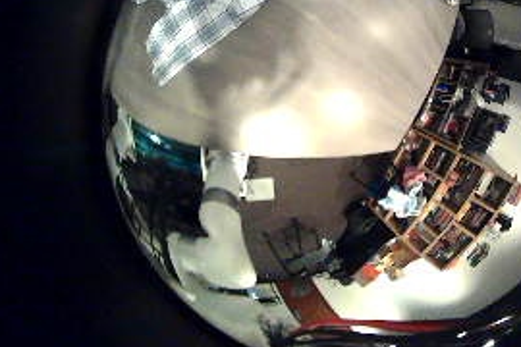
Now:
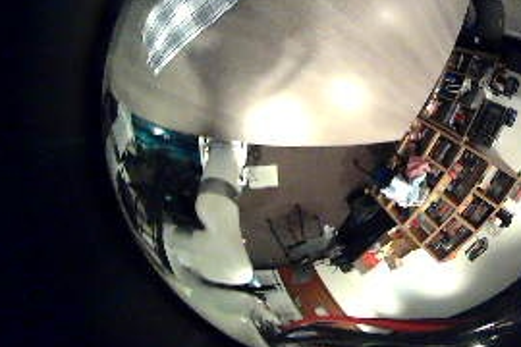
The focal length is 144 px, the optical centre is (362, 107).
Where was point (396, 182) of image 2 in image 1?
[393, 192]
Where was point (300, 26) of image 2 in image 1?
[298, 45]
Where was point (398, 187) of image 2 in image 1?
[395, 198]
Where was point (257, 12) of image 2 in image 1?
[259, 32]
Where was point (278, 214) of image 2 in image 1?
[275, 228]
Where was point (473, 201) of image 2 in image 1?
[471, 208]
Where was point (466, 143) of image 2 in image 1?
[460, 151]
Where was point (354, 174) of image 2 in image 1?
[350, 187]
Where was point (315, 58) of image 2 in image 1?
[312, 75]
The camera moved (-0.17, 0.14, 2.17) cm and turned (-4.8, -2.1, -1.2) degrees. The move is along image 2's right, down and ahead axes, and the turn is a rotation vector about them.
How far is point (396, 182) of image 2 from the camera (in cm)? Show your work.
Match in image 1: (393, 192)
Lens distortion: too large to triangulate
Estimated depth ≈ 118.2 cm
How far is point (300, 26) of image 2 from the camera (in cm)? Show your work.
Match in image 1: (298, 45)
Lens distortion: too large to triangulate
Estimated depth ≈ 22.5 cm
